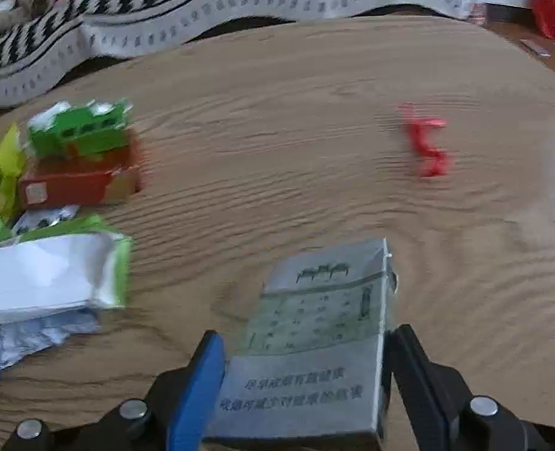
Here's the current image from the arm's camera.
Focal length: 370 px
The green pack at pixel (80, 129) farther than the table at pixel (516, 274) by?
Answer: 56 millimeters
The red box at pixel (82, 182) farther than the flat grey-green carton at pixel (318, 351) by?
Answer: 130 millimeters
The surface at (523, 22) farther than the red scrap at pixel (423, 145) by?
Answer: 1309 millimeters
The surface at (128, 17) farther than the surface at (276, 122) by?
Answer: 477 millimeters
